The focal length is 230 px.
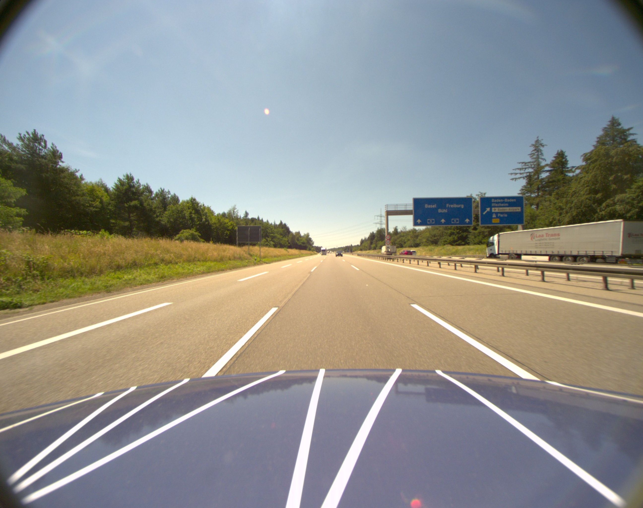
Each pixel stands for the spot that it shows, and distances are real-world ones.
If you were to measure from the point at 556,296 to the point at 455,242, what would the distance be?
81.1 m

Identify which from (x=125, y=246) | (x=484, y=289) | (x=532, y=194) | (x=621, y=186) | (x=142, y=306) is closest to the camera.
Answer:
(x=142, y=306)

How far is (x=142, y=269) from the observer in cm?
1450

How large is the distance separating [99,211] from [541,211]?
86.5m

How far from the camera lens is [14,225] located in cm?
1651

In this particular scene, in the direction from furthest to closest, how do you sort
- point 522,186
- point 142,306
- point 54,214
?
point 522,186 > point 54,214 > point 142,306

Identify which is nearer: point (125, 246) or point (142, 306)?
point (142, 306)

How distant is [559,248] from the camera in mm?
23501

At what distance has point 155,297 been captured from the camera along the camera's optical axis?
9.56 m

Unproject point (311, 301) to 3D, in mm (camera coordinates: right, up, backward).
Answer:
(-367, -1508, -7497)

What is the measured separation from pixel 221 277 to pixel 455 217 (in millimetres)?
34627

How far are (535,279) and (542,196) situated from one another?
73.5m

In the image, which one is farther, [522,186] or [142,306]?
[522,186]

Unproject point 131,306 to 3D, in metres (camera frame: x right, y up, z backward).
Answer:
(-6.70, -1.75, -7.93)

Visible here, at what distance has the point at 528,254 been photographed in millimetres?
27693

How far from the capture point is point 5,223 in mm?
15426

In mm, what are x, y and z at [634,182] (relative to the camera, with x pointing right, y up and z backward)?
(49313, 11661, -35750)

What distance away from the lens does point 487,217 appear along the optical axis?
115ft

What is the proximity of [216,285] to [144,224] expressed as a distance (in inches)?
1404

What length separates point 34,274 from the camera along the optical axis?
30.8 ft

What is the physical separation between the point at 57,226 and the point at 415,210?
48.0 m

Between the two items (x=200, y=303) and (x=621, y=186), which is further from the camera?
(x=621, y=186)

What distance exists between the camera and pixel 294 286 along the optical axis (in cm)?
1092
